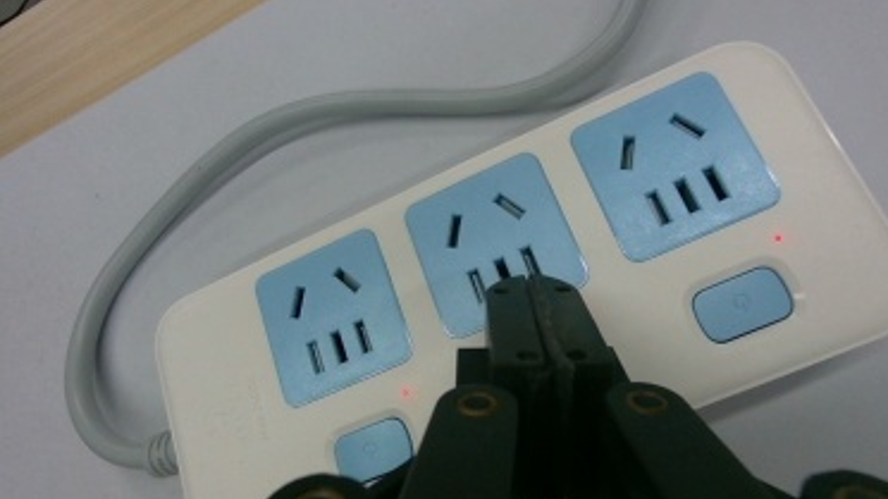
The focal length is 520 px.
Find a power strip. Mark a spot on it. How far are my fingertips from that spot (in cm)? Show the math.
Where the fingertips would meet: at (531, 318), depth ≈ 11.4 cm
Power strip: at (681, 199), depth ≈ 10.9 cm
Ahead = object depth - fingertip depth = 10.9 - 11.4 = -0.5 cm
Right of the fingertips ≈ 3.1 cm
Down from the fingertips ≈ -2.5 cm
Total distance = √(ahead² + right² + down²) = √((-0.5)² + 3.1² + (-2.5)²) = 4.0 cm
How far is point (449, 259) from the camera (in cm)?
11.8
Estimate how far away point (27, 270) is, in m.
0.185
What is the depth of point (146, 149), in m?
0.185
